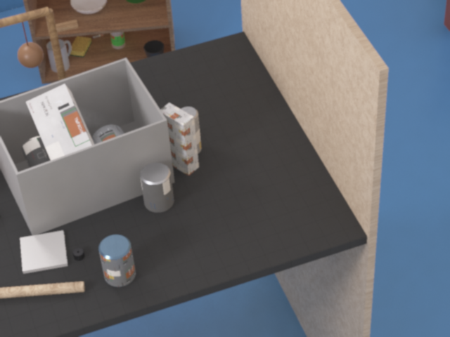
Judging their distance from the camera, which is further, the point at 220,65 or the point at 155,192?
the point at 220,65

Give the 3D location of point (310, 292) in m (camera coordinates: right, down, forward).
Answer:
(0.257, 0.373, 3.428)

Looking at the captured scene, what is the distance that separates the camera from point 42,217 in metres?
2.766

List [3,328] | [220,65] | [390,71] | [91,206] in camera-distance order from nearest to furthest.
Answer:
[3,328] → [91,206] → [220,65] → [390,71]

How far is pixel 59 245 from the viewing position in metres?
2.756

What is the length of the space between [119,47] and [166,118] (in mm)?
1885

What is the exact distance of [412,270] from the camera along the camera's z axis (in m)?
3.797

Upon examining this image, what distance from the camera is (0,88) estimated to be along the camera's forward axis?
178.44 inches

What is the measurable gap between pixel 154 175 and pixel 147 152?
2.47 inches

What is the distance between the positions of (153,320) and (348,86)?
1.432 m

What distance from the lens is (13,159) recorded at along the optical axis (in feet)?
9.680

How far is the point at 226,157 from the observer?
294.5 cm

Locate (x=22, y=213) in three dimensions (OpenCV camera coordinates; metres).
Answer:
(-0.506, 0.113, 2.846)

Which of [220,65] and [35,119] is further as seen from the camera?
[220,65]

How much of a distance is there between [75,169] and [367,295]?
0.806m

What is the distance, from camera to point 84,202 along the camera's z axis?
9.168 feet

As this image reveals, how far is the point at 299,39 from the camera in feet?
9.215
